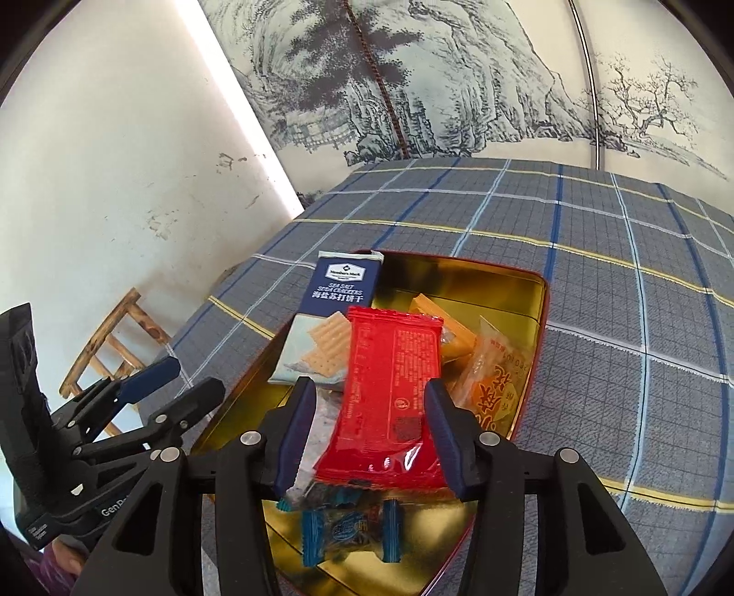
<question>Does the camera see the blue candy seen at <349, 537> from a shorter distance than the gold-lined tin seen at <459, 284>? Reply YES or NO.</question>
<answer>YES</answer>
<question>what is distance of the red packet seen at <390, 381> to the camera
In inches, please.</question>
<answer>5.6 inches</answer>
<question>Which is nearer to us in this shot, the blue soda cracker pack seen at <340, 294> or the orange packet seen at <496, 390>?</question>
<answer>the orange packet</answer>
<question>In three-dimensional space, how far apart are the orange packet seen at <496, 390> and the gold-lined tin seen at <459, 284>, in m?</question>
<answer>0.101 meters</answer>
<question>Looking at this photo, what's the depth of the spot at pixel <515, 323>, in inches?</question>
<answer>8.0 inches</answer>
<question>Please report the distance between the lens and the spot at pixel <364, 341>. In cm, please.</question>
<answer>16.1 centimeters</answer>
